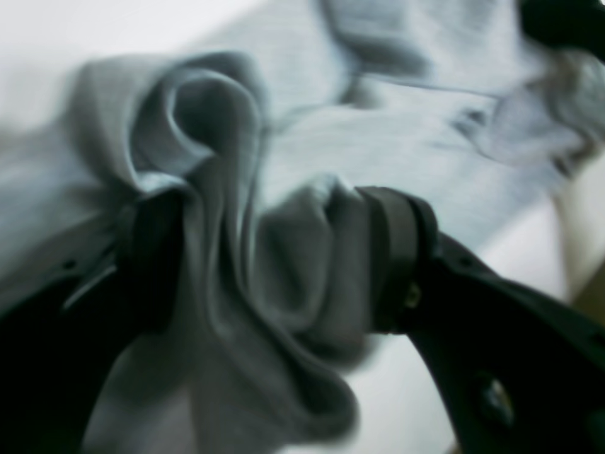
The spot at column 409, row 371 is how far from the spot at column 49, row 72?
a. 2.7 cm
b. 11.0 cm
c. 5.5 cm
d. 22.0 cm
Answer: d.
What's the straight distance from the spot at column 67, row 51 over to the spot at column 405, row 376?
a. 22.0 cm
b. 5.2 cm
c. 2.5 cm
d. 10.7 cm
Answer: a.
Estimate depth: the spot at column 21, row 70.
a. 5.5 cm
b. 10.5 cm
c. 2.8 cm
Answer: b.
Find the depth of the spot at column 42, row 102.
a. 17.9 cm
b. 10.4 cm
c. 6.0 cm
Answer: b.
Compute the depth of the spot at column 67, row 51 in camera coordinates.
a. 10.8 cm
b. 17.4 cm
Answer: a.
